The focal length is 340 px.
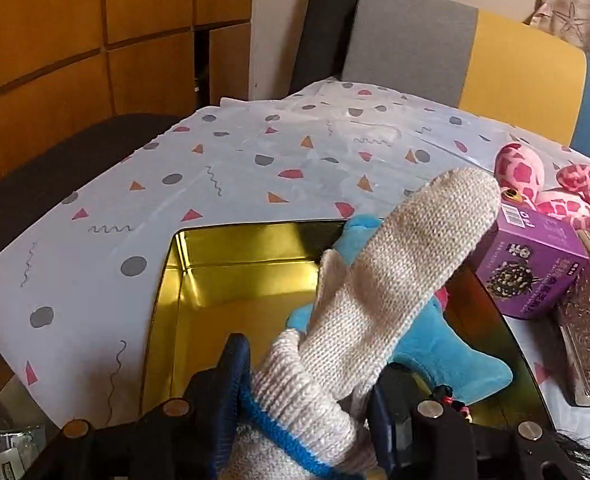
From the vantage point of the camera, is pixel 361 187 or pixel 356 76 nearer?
pixel 361 187

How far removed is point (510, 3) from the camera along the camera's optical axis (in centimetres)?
81.5

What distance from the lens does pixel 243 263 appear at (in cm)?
36.0

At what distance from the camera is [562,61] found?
0.69 metres

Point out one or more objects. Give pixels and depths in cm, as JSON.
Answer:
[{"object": "gold tin box", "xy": [203, 286], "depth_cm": 33.6}, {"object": "cream knitted glove", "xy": [393, 264], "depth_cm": 8.9}, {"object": "chair", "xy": [500, 64], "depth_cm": 78.4}, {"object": "blue plush toy", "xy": [443, 353], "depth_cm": 22.2}, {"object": "purple carton", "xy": [532, 264], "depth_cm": 27.0}]

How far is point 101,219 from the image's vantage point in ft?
1.34

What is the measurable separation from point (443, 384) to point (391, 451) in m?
0.18

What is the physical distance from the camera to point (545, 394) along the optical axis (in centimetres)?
24.0

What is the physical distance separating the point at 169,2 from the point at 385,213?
3.106 ft

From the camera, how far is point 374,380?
8.8 cm

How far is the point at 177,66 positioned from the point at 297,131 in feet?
2.17

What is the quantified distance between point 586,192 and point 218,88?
1.24 meters

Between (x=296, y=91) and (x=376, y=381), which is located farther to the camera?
(x=296, y=91)

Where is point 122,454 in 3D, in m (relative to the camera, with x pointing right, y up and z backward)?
(-0.040, -0.049, -0.060)

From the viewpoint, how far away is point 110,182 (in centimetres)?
48.5

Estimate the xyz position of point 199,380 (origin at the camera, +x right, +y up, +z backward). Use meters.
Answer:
(-0.027, -0.039, -0.087)

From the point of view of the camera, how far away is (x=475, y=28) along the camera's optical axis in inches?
30.73

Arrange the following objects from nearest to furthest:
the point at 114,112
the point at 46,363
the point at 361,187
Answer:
the point at 46,363 < the point at 361,187 < the point at 114,112
